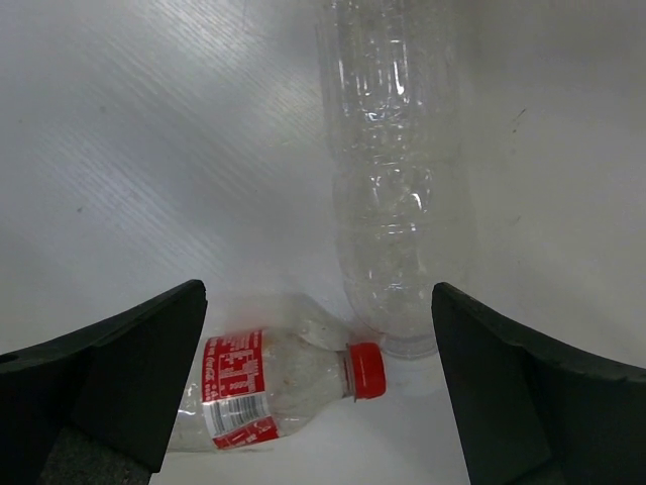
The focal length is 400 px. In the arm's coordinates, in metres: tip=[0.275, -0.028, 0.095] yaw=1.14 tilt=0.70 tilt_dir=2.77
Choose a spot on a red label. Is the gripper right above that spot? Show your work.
Red label: at (234, 398)
Going straight down, the gripper lands at: (329, 248)
Gap right in the image: about -0.043 m
Gap up in the image: about -0.065 m
Image right, in the arm's axes = (cos(yaw), sin(yaw)) = (cos(1.14), sin(1.14)) = (0.418, 0.909)
Image up, in the arm's axes = (-sin(yaw), cos(yaw)) = (-0.909, 0.418)
Move = gap right * image right + gap up * image up = -0.043 * (0.418, 0.909) + (-0.065) * (-0.909, 0.418) = (0.041, -0.066) m
New position = tip + move = (0.275, -0.028) + (0.041, -0.066) = (0.316, -0.094) m
Length of the move = sqrt(0.041^2 + (-0.066)^2) = 0.078 m
Lined up (within 0.02 m)? 0.078 >= 0.02, so no
